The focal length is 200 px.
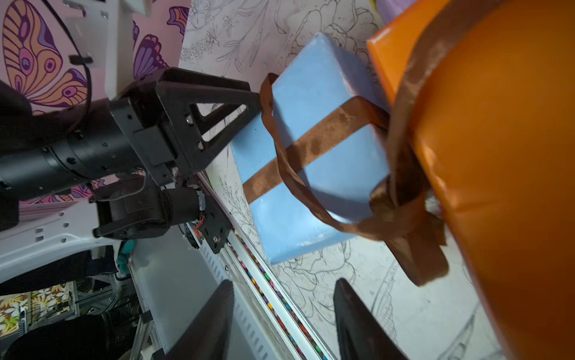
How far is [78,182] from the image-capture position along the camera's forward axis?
168mm

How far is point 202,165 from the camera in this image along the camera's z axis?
17.0 cm

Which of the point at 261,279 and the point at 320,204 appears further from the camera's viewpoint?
the point at 261,279

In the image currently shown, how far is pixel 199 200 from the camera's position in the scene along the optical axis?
14.81 inches

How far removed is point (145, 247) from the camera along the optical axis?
2.085 ft

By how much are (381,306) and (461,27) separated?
0.715ft

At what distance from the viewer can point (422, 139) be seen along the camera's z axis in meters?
0.082

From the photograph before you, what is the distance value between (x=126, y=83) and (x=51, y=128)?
2.45 inches

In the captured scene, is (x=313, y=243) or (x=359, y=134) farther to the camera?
(x=313, y=243)

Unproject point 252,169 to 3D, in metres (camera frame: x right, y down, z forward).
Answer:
(-0.028, -0.006, 0.191)

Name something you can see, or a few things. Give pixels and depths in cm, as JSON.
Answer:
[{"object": "knotted brown satin ribbon", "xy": [390, 196], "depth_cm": 10.6}, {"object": "glossy orange box", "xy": [497, 155], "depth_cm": 6.9}, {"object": "pale blue paper box", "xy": [326, 78], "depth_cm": 14.1}]

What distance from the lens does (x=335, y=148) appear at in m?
0.138

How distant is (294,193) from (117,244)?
803 mm

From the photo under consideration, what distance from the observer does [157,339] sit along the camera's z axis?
1.950ft

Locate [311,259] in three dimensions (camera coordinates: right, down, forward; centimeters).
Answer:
(3.6, 9.6, 24.9)

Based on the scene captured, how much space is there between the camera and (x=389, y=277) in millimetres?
193

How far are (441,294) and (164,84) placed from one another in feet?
0.863

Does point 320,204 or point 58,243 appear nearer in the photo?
point 320,204
